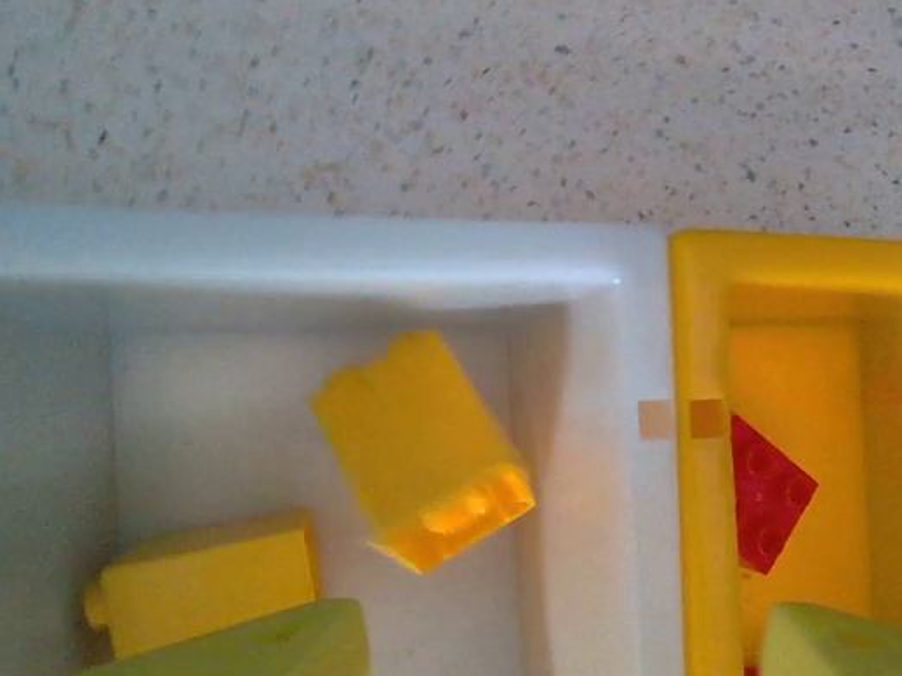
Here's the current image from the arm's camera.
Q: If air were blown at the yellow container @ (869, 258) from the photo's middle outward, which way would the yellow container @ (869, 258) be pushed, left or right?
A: right
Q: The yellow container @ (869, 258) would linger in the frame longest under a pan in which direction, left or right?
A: right
